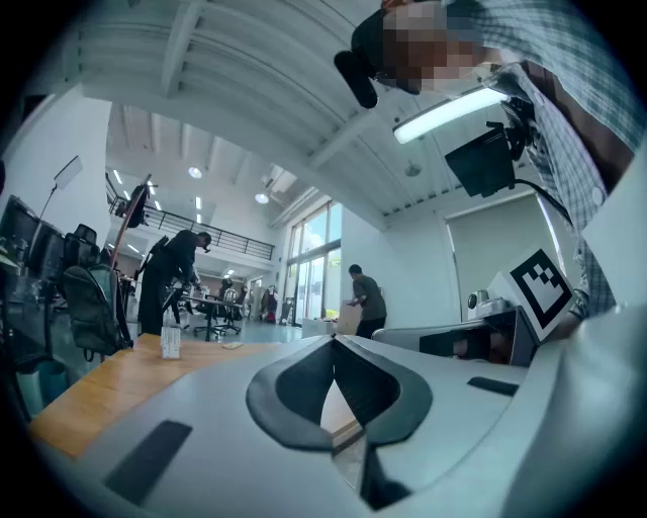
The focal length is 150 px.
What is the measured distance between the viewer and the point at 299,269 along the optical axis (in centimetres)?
518.3

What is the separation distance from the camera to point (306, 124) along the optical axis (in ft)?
4.523

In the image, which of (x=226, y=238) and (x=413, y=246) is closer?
(x=413, y=246)

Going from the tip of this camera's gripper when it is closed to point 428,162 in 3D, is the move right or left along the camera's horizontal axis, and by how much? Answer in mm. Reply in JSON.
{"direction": "right", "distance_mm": 1361}

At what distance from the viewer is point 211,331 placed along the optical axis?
2.364 metres

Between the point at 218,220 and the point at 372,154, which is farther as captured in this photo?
the point at 218,220

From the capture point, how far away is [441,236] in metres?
2.261

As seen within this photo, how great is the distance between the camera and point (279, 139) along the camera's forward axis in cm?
148.9

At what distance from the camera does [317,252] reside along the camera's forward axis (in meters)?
4.679

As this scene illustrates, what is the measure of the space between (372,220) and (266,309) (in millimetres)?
4508

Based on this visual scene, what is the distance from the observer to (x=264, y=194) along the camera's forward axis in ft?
16.982

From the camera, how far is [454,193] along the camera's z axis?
2065 millimetres

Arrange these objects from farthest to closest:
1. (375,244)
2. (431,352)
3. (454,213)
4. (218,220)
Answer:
(218,220) > (375,244) > (454,213) > (431,352)

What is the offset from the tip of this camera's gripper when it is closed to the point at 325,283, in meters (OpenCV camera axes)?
(-0.111, 0.634, 4.090)

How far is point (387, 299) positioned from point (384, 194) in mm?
1881

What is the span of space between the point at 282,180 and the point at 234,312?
4116 mm

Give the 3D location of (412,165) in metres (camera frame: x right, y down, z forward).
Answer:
(0.965, -1.076, 1.472)

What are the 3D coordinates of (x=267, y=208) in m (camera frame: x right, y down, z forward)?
(-2.607, -2.134, 6.093)

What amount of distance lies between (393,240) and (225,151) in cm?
504.8

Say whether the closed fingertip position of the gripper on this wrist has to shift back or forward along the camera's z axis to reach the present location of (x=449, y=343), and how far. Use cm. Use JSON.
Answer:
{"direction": "back", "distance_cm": 2.3}

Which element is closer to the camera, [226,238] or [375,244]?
[375,244]

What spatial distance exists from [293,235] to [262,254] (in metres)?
1.517

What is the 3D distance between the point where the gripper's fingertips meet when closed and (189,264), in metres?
1.942

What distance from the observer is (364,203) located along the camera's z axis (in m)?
2.552

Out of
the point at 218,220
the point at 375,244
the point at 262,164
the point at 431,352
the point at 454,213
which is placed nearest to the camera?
the point at 431,352

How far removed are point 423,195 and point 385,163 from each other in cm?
106.8

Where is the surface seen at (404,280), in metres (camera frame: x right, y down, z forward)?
(1.347, 0.386, 2.541)
